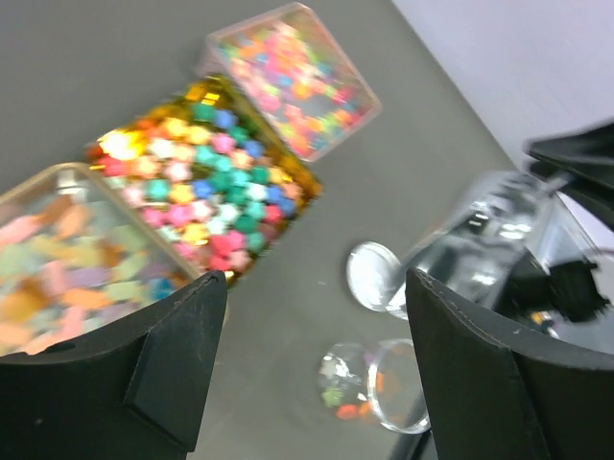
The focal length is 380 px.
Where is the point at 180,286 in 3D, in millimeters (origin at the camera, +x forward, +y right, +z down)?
(352, -123, 52)

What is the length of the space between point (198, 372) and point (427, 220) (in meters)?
0.50

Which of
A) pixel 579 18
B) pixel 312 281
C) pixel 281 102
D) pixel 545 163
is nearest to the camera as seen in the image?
pixel 545 163

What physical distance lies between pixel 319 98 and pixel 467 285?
1.210 feet

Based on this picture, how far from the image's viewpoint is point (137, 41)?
409mm

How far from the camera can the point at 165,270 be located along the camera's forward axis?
352 mm

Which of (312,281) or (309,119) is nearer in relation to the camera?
(312,281)

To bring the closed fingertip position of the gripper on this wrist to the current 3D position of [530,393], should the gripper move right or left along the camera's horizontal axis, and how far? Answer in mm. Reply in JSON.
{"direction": "right", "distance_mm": 35}

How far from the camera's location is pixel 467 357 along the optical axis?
0.09 m

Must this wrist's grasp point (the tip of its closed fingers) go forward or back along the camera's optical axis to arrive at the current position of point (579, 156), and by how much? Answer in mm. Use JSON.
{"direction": "forward", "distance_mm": 77}

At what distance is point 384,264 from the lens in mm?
495

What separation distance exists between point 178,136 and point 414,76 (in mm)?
453

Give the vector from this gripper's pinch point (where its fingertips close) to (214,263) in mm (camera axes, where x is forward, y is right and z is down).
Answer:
(219, -97, 13)

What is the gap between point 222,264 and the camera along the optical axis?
37.3 centimetres

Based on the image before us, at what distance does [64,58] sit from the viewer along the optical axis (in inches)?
14.35

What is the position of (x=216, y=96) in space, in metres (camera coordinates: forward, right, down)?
(0.417, -0.107, -0.150)

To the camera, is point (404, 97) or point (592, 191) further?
point (404, 97)

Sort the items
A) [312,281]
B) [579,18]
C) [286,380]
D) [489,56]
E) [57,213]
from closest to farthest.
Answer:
[57,213], [286,380], [312,281], [579,18], [489,56]

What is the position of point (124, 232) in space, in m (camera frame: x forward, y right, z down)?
(0.344, -0.173, 0.002)

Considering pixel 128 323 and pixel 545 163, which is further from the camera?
pixel 545 163

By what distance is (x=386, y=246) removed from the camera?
1.675ft

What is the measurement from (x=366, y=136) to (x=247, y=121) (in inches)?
7.82

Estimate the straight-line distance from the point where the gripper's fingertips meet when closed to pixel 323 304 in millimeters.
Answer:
295

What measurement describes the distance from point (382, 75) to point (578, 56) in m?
0.33

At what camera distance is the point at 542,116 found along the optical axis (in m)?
0.70

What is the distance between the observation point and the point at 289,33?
0.51 metres

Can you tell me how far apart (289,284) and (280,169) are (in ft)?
0.44
